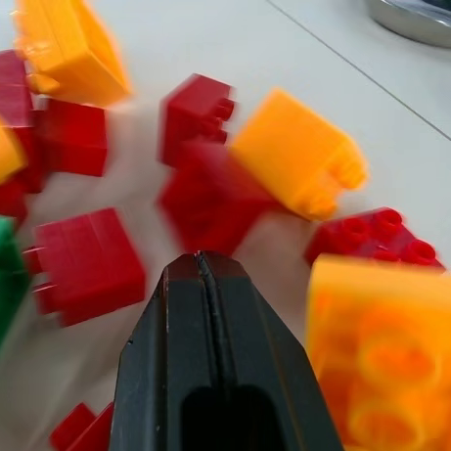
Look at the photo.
Question: 1.3 centimeters wide hole, the red brick pass or not
Answer: No

Question: The red brick is how far from the camera? (in centimetres) Number only.
Answer: 11.5

